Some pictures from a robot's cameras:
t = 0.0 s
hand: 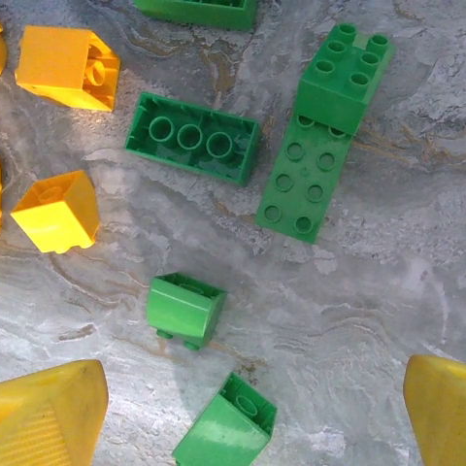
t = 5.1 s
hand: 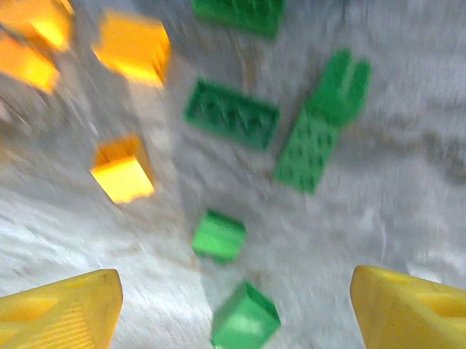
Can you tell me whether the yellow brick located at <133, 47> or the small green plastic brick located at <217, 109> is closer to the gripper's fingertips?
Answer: the small green plastic brick
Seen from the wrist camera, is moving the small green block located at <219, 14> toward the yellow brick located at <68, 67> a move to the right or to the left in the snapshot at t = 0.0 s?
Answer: left
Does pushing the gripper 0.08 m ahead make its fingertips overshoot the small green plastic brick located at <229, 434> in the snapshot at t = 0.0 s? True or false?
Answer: true
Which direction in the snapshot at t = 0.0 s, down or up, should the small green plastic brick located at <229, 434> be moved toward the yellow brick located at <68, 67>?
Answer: up
